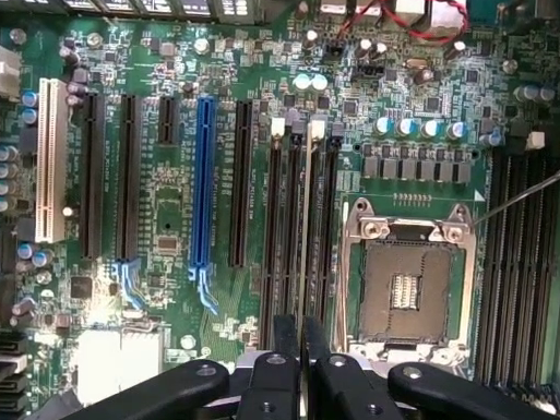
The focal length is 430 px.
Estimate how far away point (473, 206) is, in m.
0.240
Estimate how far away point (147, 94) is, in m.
0.233
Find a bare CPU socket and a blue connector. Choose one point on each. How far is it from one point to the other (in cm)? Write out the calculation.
Bare CPU socket: at (405, 278), depth ≈ 24.0 cm
Blue connector: at (203, 186), depth ≈ 23.2 cm
Offset across the image ≈ 12.3 cm
Depth offset = 24.0 - 23.2 = 0.8 cm
Straight-line distance = √(offset across the image² + depth offset²) = √(12.3² + 0.8²) = 12.3 cm
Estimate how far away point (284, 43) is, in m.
0.233
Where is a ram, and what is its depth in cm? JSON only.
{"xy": [307, 224], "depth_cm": 23.6}
